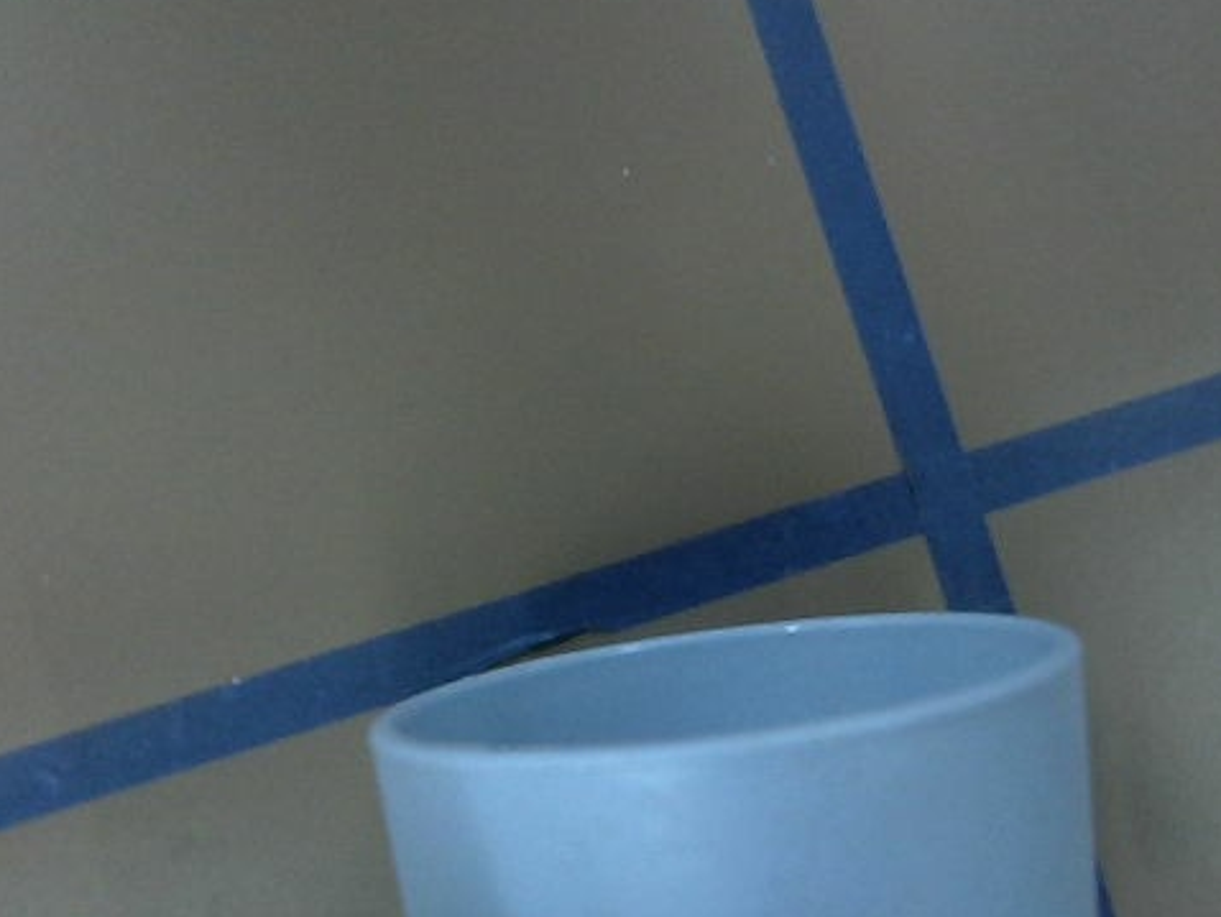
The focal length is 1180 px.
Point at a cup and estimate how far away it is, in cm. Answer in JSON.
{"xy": [747, 890], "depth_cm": 9.9}
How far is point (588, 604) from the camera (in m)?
0.173
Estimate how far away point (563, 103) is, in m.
0.177
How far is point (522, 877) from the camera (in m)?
0.104
